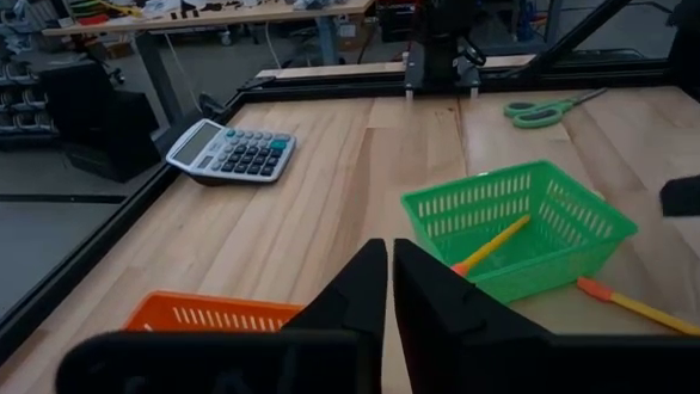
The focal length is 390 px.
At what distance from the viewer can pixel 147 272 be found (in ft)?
1.284

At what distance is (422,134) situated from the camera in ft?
1.817

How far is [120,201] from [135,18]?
3.247 ft

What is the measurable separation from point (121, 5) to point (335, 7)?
1353 millimetres

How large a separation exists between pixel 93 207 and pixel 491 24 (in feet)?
10.267

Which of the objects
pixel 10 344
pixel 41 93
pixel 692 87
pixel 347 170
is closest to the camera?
pixel 10 344

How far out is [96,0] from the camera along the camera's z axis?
219.8 cm

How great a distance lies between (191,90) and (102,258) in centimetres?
297.6

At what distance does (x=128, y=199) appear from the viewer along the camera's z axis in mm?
474

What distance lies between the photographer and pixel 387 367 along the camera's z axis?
28.0 cm

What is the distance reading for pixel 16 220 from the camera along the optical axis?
6.936ft

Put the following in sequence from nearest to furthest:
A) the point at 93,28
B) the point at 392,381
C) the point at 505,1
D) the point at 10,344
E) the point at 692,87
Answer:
the point at 392,381
the point at 10,344
the point at 692,87
the point at 93,28
the point at 505,1

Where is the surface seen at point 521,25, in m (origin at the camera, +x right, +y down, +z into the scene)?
(1.381, -1.380, 3.046)

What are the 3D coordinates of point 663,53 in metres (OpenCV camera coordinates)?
(0.533, -0.245, 0.635)

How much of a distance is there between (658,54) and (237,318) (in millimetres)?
776

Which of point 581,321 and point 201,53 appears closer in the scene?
point 581,321

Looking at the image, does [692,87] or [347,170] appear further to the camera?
[692,87]

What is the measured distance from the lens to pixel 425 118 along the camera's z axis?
1.940ft

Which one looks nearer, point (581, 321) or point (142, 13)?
point (581, 321)

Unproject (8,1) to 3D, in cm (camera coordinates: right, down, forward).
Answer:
(-190.9, -109.5, 219.0)

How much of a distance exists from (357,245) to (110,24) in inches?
91.79

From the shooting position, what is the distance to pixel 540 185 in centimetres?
35.5

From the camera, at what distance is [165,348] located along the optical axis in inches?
1.37
